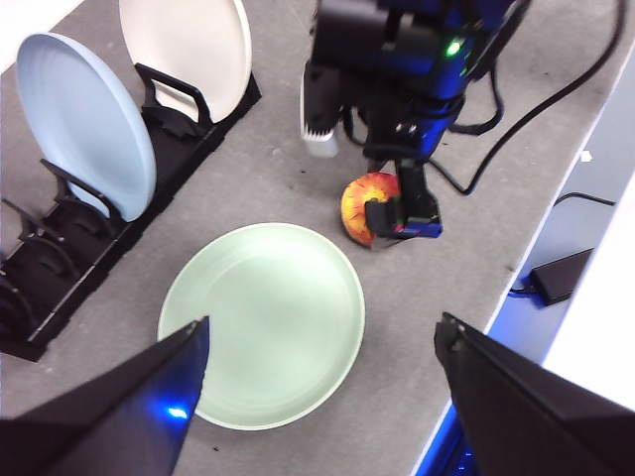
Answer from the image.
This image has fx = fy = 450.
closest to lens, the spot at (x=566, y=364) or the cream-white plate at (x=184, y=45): the spot at (x=566, y=364)
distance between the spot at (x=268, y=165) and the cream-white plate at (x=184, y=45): 17.3 cm
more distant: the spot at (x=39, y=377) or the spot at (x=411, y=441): the spot at (x=39, y=377)
